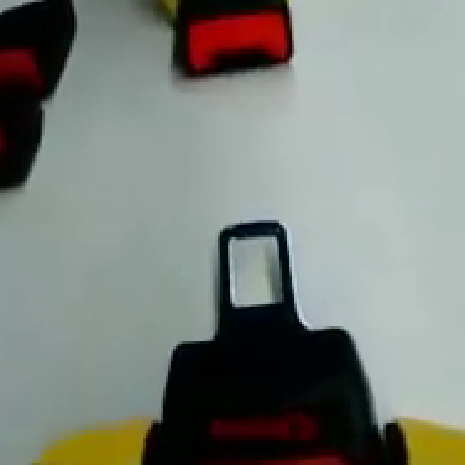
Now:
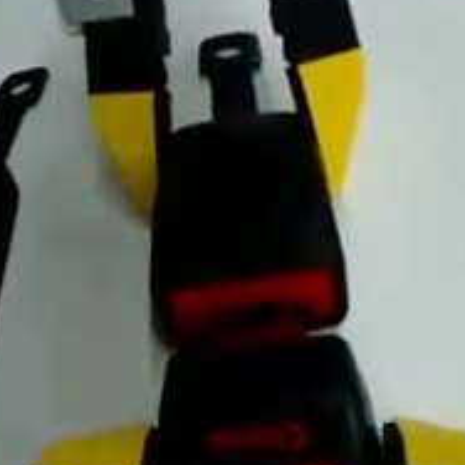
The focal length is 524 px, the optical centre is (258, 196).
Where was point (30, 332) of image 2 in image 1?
[86, 85]
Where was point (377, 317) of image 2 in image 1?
[315, 60]
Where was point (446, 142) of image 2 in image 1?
out of view
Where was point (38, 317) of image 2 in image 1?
[91, 77]
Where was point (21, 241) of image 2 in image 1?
[78, 47]
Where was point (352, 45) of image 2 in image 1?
out of view
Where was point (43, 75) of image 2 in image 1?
out of view
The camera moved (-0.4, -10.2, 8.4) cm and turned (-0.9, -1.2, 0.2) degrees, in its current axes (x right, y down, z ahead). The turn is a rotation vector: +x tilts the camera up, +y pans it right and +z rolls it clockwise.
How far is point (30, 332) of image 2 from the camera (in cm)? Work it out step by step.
Match in image 1: (86, 85)
Lens distortion: too large to triangulate
Depth by eye ≈ 15.5 cm
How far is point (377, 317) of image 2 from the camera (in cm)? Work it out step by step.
Match in image 1: (315, 60)
Lens distortion: too large to triangulate
Depth by eye ≈ 14.7 cm
